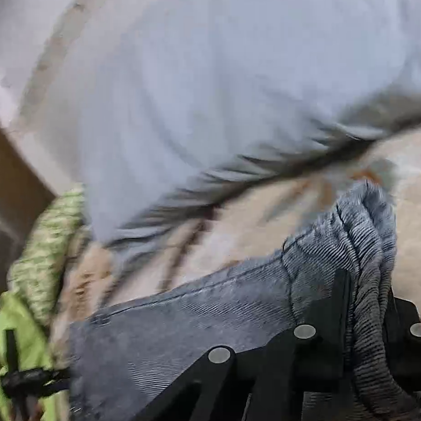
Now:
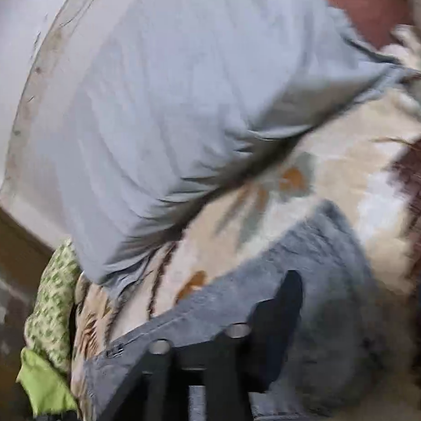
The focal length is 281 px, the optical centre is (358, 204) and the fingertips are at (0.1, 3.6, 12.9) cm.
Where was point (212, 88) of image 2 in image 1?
[298, 68]
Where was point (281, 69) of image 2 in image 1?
[382, 68]
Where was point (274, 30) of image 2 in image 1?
[380, 27]
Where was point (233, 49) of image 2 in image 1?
[330, 33]
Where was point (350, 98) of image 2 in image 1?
out of view
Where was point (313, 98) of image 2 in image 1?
[405, 106]
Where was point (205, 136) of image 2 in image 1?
[281, 117]
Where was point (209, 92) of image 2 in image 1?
[293, 71]
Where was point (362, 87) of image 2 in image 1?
out of view
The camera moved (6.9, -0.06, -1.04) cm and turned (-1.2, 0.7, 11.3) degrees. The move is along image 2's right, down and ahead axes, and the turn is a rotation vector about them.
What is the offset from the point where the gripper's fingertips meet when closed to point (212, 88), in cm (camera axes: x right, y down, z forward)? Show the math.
In image 1: (298, 68)
Lens distortion: too large to triangulate
Depth by eye ~ 24.6 cm
Right of the camera ~ -15.2 cm
Down from the camera ~ -12.1 cm
Offset = (right, down, depth) - fingertips = (-15.2, -12.1, 24.6) - (0.1, 3.6, 12.9) = (-15.3, -15.7, 11.7) cm
Between the fingers? no
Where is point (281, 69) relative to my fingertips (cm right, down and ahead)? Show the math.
In image 1: (382, 68)
Lens distortion: too large to triangulate
Depth by eye ~ 24.2 cm
Right of the camera ~ -7.5 cm
Down from the camera ~ -13.1 cm
Offset = (right, down, depth) - fingertips = (-7.5, -13.1, 24.2) - (0.1, 3.6, 12.9) = (-7.6, -16.7, 11.3) cm
Between the fingers? no
